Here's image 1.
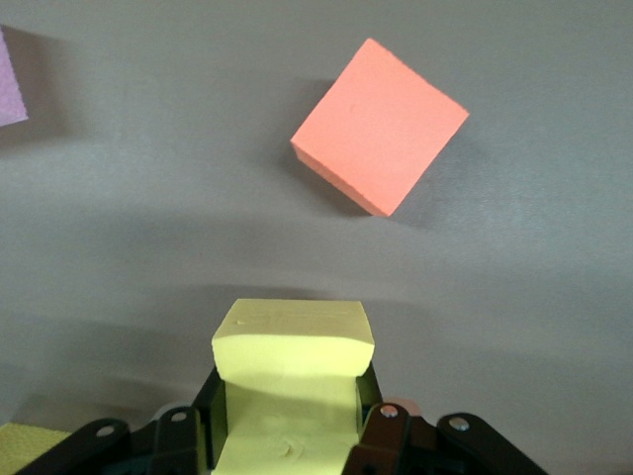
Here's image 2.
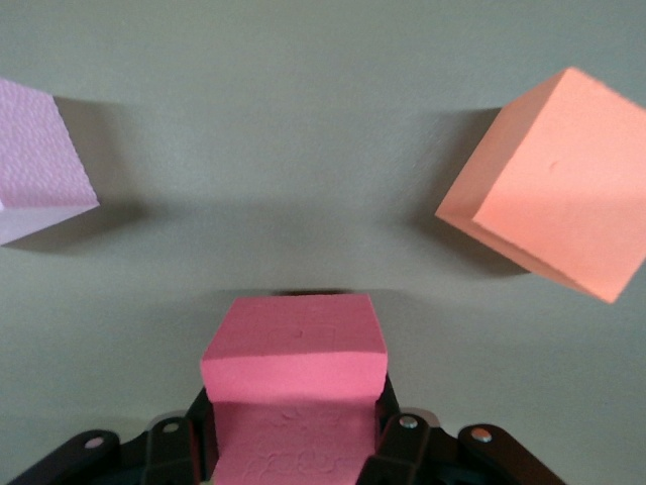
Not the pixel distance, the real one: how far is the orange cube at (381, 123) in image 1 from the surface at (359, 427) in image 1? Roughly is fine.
129 millimeters

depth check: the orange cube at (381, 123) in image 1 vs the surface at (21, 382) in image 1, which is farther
the surface at (21, 382) in image 1

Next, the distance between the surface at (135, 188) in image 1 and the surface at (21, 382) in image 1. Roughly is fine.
150 millimeters

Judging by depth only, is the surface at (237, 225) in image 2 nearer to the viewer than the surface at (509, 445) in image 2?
no

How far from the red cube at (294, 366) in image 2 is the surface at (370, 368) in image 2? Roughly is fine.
24 millimeters

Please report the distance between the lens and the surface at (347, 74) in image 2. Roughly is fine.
191 millimeters

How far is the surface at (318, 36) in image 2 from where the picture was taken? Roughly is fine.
190 millimeters

